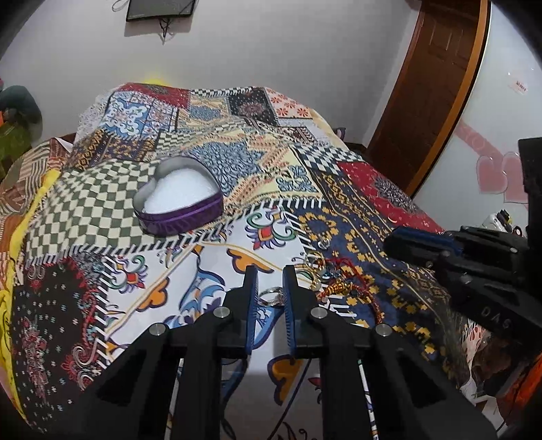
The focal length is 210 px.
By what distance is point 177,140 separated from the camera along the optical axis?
1.351 feet

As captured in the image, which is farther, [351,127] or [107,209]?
[351,127]

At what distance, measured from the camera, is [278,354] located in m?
0.11

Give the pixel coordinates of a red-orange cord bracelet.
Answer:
(343, 283)

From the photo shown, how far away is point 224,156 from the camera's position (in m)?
0.30

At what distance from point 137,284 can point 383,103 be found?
2.35m

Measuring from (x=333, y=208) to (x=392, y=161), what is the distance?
1917 millimetres

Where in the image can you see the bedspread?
(99, 211)

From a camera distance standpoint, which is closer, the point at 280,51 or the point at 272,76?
the point at 280,51

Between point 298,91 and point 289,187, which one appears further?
point 298,91

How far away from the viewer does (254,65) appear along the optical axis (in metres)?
1.15

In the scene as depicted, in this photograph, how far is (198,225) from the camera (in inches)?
8.60

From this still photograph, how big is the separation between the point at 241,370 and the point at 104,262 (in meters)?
0.17

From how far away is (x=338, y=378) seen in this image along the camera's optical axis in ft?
0.16

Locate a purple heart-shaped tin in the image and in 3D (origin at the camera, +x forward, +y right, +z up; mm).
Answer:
(180, 204), at (203, -93, 16)

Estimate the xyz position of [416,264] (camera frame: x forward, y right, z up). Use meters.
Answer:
(0.110, 0.094, -0.029)

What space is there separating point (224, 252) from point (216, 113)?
58.4 centimetres

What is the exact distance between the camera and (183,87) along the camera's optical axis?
1.08 metres

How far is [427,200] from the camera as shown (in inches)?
40.37

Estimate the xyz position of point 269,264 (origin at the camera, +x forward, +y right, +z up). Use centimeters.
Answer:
(16.7, -0.2, -3.6)

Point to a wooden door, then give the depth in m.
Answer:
[428,87], 1.171 m

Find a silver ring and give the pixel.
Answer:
[272, 295]
